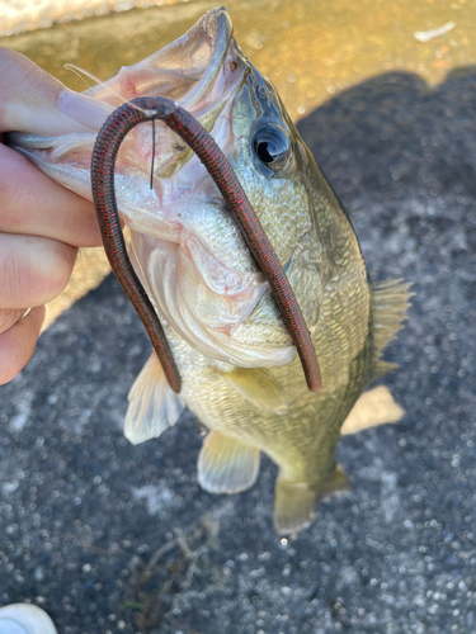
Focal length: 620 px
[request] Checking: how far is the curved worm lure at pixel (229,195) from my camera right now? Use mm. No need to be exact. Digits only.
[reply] 176
